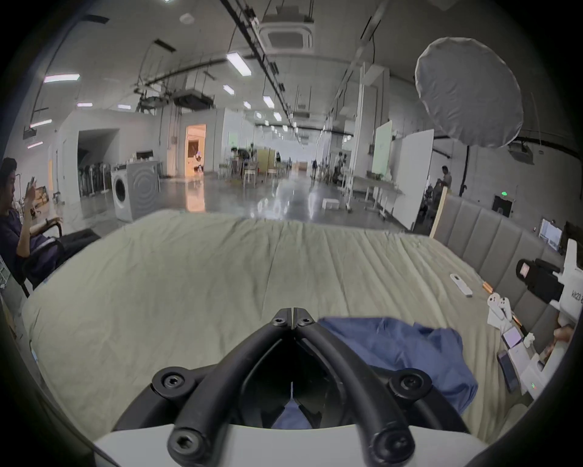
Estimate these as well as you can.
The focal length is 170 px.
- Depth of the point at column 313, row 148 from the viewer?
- Roughly 669 cm
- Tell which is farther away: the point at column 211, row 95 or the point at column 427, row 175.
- The point at column 211, row 95
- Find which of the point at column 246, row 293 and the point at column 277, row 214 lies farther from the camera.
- The point at column 277, row 214
